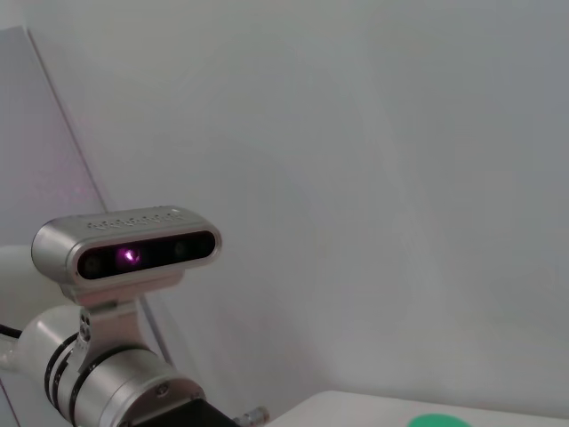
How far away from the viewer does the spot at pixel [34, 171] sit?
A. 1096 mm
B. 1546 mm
A.
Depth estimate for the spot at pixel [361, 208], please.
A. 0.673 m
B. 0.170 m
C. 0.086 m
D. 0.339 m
A.
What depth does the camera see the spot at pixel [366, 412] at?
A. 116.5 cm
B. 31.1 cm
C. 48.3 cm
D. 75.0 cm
D.
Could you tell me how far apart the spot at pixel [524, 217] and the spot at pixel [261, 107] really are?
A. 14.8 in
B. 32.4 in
A.
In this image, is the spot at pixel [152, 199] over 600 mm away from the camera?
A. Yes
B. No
A.
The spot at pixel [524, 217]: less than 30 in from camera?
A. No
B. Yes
B.
